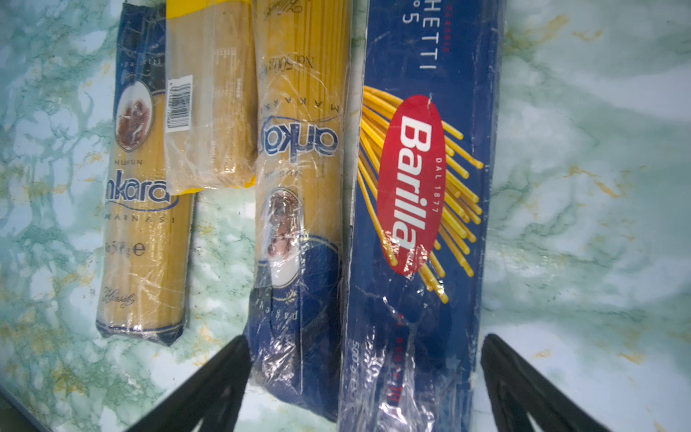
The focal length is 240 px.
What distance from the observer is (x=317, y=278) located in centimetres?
14.5

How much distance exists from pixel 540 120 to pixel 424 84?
7.3cm

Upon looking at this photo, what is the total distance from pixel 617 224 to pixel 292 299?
180 mm

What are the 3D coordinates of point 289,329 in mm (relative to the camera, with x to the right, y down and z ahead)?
(-44, 65, 140)

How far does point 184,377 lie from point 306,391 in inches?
5.96

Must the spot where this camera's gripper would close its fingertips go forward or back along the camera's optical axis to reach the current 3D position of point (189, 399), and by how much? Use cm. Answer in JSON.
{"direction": "back", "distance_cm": 3.0}

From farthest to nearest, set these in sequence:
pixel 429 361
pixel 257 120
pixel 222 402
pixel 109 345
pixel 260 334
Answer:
pixel 109 345 → pixel 257 120 → pixel 260 334 → pixel 429 361 → pixel 222 402

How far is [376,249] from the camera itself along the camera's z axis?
12.3cm

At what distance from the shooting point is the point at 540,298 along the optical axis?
135 mm

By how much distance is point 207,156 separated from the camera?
0.17 meters

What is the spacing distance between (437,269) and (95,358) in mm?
357

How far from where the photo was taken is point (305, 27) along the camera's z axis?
5.95 inches

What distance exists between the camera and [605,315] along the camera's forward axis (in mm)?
126

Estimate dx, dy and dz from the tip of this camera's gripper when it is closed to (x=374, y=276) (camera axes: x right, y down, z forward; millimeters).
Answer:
(6, -19, 29)

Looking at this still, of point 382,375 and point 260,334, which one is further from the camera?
point 260,334

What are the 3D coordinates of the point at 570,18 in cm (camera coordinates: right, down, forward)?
(11.6, -10.2, 13.6)

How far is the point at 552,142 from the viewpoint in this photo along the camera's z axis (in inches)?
5.37

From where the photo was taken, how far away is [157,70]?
0.651 feet

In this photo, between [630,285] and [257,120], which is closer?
[630,285]

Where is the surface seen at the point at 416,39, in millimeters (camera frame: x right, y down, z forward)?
(27, -82, 124)

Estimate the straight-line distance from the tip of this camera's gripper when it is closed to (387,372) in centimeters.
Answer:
3.6

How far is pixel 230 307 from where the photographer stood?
0.20m

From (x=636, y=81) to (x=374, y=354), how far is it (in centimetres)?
19.1

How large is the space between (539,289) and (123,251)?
0.30 m

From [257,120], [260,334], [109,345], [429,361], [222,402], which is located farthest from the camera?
[109,345]

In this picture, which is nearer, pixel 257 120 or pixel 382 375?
pixel 382 375

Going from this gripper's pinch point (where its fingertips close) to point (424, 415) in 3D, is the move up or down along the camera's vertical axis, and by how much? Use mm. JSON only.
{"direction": "down", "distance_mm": 40}
